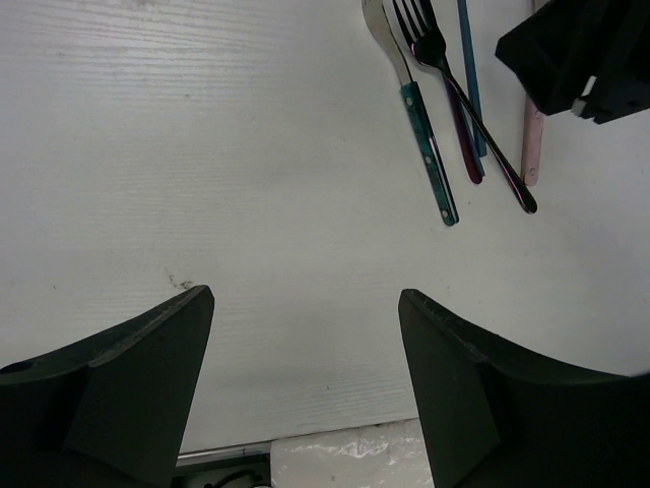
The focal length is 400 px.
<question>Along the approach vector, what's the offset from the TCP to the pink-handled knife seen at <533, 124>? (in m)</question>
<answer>0.20 meters</answer>
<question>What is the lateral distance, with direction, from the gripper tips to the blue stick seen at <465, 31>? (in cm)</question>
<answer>right 11 centimeters</answer>
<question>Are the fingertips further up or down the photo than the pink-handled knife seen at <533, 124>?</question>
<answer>down</answer>
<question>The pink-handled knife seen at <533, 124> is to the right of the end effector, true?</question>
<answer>yep</answer>
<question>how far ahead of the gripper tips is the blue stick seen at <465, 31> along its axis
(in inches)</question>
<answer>9 inches</answer>
